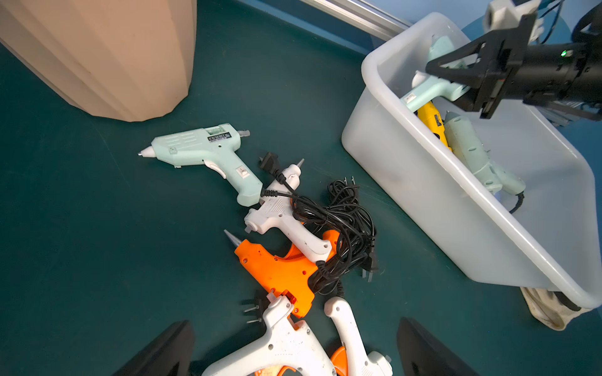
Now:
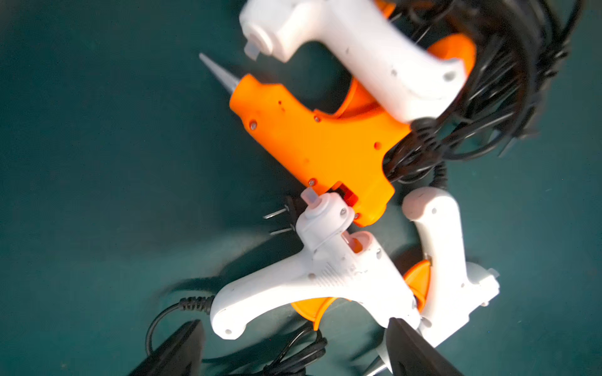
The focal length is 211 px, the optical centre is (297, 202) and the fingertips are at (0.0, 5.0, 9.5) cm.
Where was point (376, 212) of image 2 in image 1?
[306, 307]
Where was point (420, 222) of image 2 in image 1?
[332, 317]
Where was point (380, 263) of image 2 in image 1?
[310, 338]
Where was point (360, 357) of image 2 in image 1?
out of view
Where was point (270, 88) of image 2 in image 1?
[254, 245]
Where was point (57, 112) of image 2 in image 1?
[143, 251]
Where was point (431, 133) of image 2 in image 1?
[323, 266]
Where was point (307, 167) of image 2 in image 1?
[270, 281]
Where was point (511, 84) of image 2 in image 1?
[361, 248]
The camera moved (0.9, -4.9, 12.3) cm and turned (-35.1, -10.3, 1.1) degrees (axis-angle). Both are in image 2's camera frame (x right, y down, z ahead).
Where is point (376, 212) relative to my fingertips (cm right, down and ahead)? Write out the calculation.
In image 1: (306, 307)
Lens distortion: small, but non-square pixels can throw off triangulation
Depth by eye ≈ 11.9 cm
Right of the camera = (x − centre x) × depth ÷ focal length = (376 − 297) × 11.9 ÷ 211 = 4.5 cm
Down from the camera = (y − centre y) × depth ÷ focal length = (212 − 202) × 11.9 ÷ 211 = 0.6 cm
Offset = (right, down, depth) − fingertips = (4.5, 0.6, 11.9) − (0.0, 5.0, 9.5) = (4.5, -4.4, 2.4) cm
Would the fingertips close on that exact spot? no
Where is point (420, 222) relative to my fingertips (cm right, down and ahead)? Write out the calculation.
In image 1: (332, 317)
Lens distortion: small
Corrected for the turn = (332, 317) rotated by (35.1, 10.3, -1.1) degrees = (368, 178)
Parallax in x = 368 − 420 = -52 px
Pixels from centre = 368 − 297 = 71 px
Depth = (focal length × move right − pixels from centre × move ahead) ÷ parallax = (211 × 0.9 − 71 × 12.3) ÷ (-52) = (189.9 − 873.3) ÷ (-52) = -683.4 ÷ (-52) = 13.1 cm
Right of the camera ≈ 7.7 cm
Down from the camera ≈ 1.1 cm
Offset = (right, down, depth) − fingertips = (7.7, 1.1, 13.1) − (0.0, 5.0, 9.5) = (7.7, -3.9, 3.6) cm
Would the fingertips close on that exact spot? no
